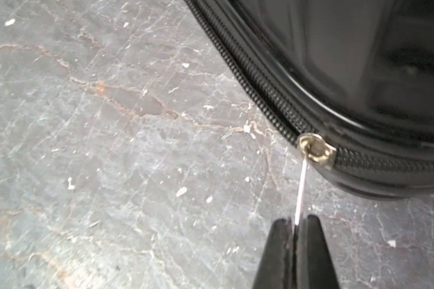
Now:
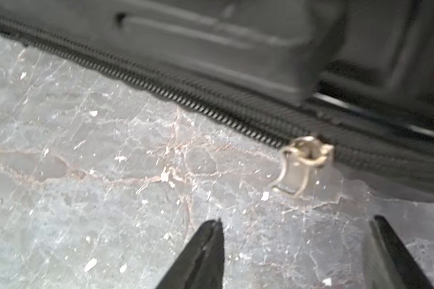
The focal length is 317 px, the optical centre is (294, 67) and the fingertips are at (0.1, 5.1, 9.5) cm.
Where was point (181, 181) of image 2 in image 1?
[261, 135]
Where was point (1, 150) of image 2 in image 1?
[107, 85]
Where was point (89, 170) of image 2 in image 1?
[181, 112]
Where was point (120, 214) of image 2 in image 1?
[207, 153]
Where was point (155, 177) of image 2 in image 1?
[238, 128]
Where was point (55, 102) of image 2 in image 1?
[153, 51]
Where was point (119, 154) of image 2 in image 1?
[207, 103]
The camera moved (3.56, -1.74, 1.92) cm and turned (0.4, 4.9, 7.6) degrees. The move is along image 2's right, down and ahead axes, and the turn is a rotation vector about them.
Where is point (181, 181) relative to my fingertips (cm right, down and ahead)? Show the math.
Match in image 1: (261, 135)
Lens distortion: small
Without the rotation = (261, 135) rotated by (-0.4, -4.9, -7.6) degrees = (243, 144)
Parallax in x = 243 - 181 = 62 px
Pixels from centre = 243 - 294 = -51 px
Depth = (focal length * move right - pixels from centre * move ahead) / parallax = (317 * 3.56 - (-51) * 1.92) / 62 = (1128.52 - (-97.92)) / 62 = 1226.44 / 62 = 19.8 cm
Right of the camera ~ -7.0 cm
Down from the camera ~ 6.7 cm
Offset = (right, down, depth) - fingertips = (-7.0, 6.7, 19.8) - (0.1, 5.1, 9.5) = (-7.1, 1.6, 10.3) cm
Between the fingers? no
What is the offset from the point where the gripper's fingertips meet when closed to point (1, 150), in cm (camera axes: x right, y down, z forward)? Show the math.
Match in image 1: (107, 85)
Lens distortion: small
Without the rotation = (107, 85) rotated by (-0.4, -4.9, -7.6) degrees = (73, 116)
Parallax in x = 73 - 1 = 72 px
Pixels from centre = 73 - 294 = -221 px
Depth = (focal length * move right - pixels from centre * move ahead) / parallax = (317 * 3.56 - (-221) * 1.92) / 72 = (1128.52 - (-424.32)) / 72 = 1552.84 / 72 = 21.6 cm
Right of the camera ~ -20.0 cm
Down from the camera ~ 5.3 cm
Offset = (right, down, depth) - fingertips = (-20.0, 5.3, 21.6) - (0.1, 5.1, 9.5) = (-20.1, 0.2, 12.1) cm
Between the fingers? no
